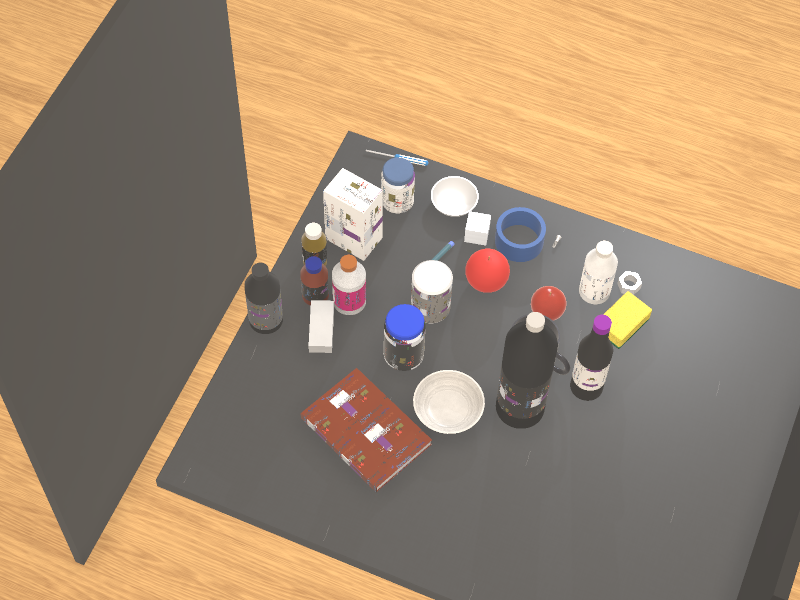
The distance between the lens and the bottle at <263, 300> is 2.75 metres.
The can at <432, 290> has a depth from the camera of 2.78 metres.
From the viewpoint of this photo, the sponge at <626, 318> is 2.84 metres away.
Measured from the camera, the bowl at <454, 196> is 3.01 metres away.
